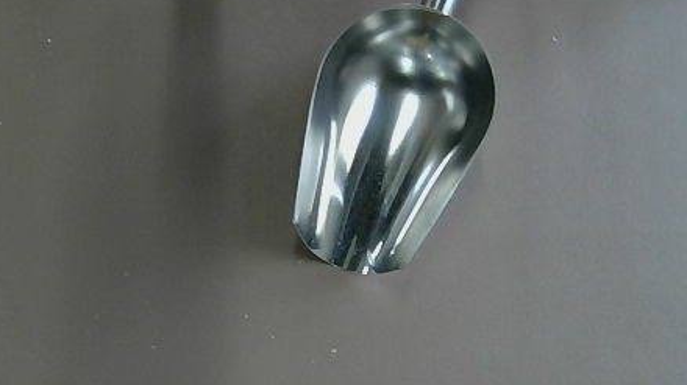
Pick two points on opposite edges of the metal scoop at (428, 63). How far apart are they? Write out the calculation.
Real size ≈ 8.4 cm
Edge pixels: (355, 25), (493, 97)
Apparent size = sqrt((493 - 355)^2 + (97 - 25)^2) = 156 px
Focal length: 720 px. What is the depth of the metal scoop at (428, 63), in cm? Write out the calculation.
Depth = focal length * real size / apparent size = 720 * 8.4 / 156 = 38.8 cm
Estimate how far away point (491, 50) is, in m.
0.434
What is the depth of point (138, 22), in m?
0.431
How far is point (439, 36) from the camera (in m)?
0.388
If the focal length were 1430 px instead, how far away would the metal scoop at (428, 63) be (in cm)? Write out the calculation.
Depth = focal length * real size / apparent size = 1430 * 8.4 / 156 = 77.0 cm
